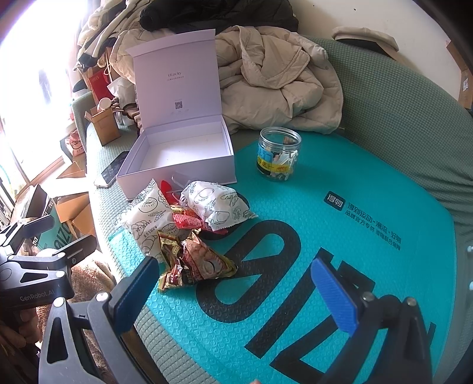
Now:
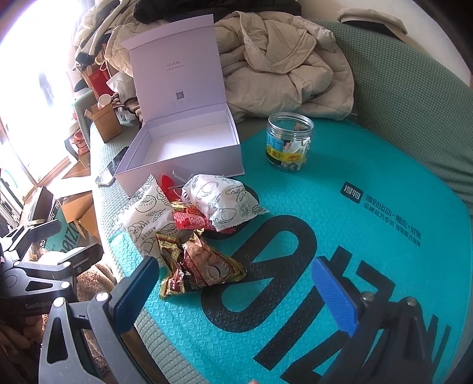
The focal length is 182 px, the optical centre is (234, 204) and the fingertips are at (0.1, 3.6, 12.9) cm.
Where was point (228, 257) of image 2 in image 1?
[222, 255]
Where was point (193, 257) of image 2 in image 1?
[191, 252]
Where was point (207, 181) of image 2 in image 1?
[204, 187]
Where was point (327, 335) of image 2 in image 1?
[311, 326]
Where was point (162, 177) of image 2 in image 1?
[161, 182]
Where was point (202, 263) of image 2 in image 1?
[199, 258]
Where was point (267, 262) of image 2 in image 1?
[256, 260]
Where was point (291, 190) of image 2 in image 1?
[278, 197]
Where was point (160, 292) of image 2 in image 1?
[159, 286]
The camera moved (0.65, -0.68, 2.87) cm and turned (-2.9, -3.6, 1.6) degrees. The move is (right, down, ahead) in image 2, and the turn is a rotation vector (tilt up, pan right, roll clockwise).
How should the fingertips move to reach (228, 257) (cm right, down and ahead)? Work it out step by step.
In image 1: (222, 255)
Lens distortion: too large to triangulate
Depth: about 20.5 cm
Right of the camera = (x - centre x) * depth / focal length = (228 - 234) * 20.5 / 182 = -0.7 cm
Down from the camera = (y - centre y) * depth / focal length = (257 - 204) * 20.5 / 182 = 6.0 cm
Offset = (right, down, depth) - fingertips = (-0.7, 6.0, 20.5) - (0.1, 3.6, 12.9) = (-0.8, 2.4, 7.6) cm
Between the fingers? no
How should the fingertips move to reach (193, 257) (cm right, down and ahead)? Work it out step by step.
In image 1: (191, 252)
Lens distortion: small
With the camera's turn undone = (191, 252) rotated by (2.9, 3.6, -1.6) degrees = (205, 243)
Shift in y = 243 - 257 = -14 px
Pixels from centre = 243 - 204 = 39 px
Depth = (focal length * move down - pixels from centre * move ahead) / shift = (182 * (-0.68) - 39 * 2.87) / (-14) = (-123.76 - 111.93) / (-14) = -235.69 / (-14) = 16.8 cm
Right of the camera: about -4.0 cm
Down from the camera: about 5.2 cm
Offset = (right, down, depth) - fingertips = (-4.0, 5.2, 16.8) - (0.1, 3.6, 12.9) = (-4.1, 1.6, 3.9) cm
Between the fingers? no
